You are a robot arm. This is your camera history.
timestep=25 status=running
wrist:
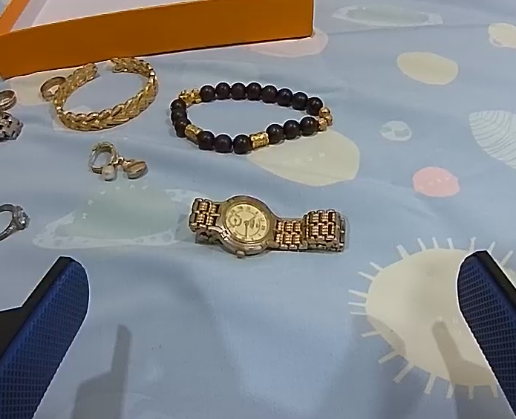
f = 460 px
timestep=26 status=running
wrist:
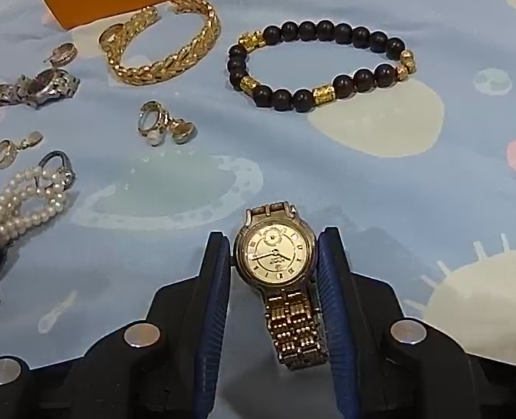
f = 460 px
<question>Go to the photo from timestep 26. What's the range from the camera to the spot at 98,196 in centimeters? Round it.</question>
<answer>about 17 cm</answer>
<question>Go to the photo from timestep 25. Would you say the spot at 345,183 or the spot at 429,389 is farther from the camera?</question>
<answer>the spot at 345,183</answer>
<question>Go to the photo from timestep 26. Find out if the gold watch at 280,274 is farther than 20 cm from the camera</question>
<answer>no</answer>
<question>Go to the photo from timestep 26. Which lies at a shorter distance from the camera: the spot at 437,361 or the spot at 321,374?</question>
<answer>the spot at 437,361</answer>
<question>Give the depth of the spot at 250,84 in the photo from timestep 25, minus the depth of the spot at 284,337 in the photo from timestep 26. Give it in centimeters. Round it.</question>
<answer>11 cm</answer>
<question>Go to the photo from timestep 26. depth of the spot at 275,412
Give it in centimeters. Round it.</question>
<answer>about 12 cm</answer>
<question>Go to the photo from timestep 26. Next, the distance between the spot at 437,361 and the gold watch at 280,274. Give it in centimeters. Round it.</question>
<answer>about 5 cm</answer>
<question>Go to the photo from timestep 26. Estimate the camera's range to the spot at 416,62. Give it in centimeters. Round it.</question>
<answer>about 16 cm</answer>
